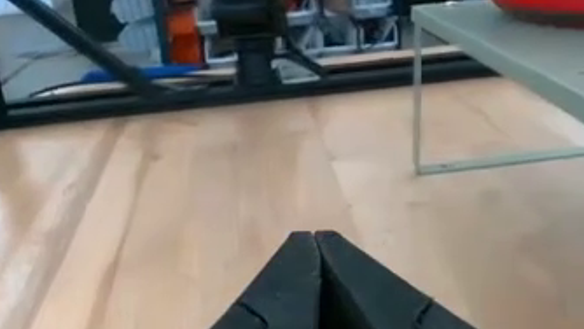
- more distant: the spot at pixel (32, 60) or the spot at pixel (537, 156): spot at pixel (32, 60)
- camera depth of the spot at pixel (320, 37) (centimeters): 250.7
- the spot at pixel (523, 200) distance from lens (centimeters): 47.6
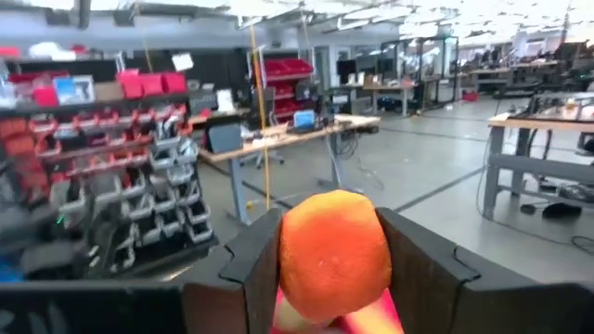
- more distant: the spot at pixel (471, 246) or the spot at pixel (203, 49): spot at pixel (203, 49)
- camera depth of the spot at pixel (534, 202) (centimeters): 269.4
- the spot at pixel (494, 141) distance from lens (centimeters): 234.5
